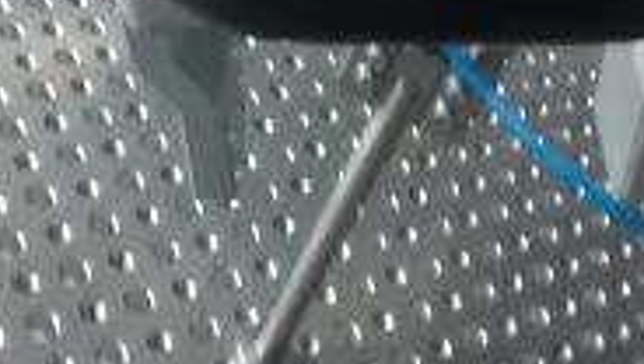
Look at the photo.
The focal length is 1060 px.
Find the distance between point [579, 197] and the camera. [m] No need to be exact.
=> It's about 0.41 metres away.
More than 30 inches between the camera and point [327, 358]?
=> no
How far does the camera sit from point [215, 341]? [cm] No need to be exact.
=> That's 31 centimetres.
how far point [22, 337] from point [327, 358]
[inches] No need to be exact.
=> Somewhere around 3 inches.
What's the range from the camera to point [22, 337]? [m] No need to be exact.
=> Roughly 0.29 metres.
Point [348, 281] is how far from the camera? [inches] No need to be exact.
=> Somewhere near 13 inches.
